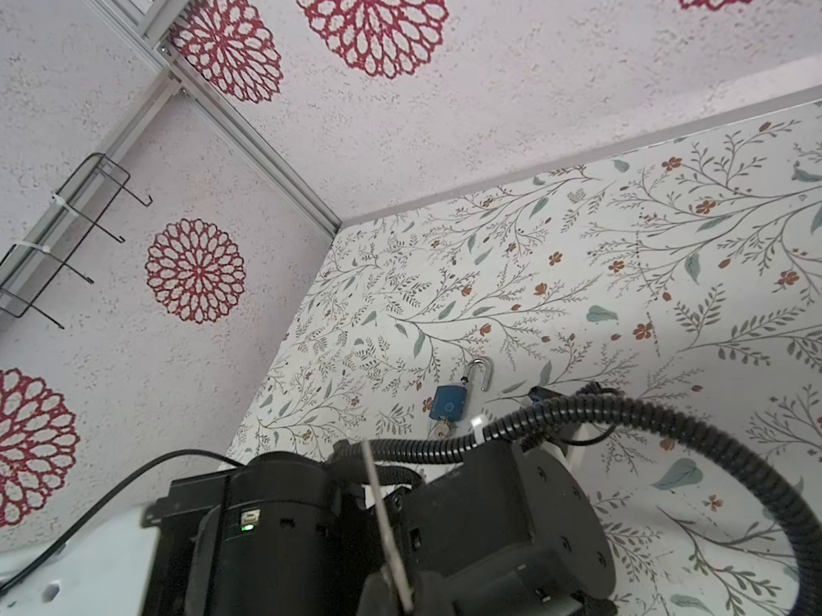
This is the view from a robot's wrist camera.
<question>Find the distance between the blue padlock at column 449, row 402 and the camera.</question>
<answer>499 millimetres</answer>
